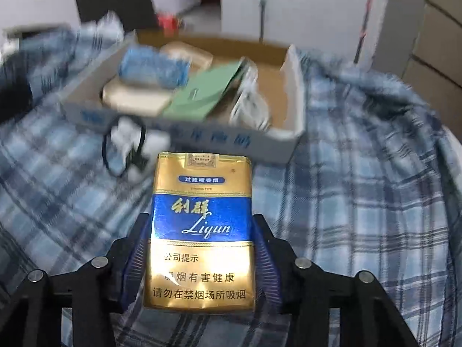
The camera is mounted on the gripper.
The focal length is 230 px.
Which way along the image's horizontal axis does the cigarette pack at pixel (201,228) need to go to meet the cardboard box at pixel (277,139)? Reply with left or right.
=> right
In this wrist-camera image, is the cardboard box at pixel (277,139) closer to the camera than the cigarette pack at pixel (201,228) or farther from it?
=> farther
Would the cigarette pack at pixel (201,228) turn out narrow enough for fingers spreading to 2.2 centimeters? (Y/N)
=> N
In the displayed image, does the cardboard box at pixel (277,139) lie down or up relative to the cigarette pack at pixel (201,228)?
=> up
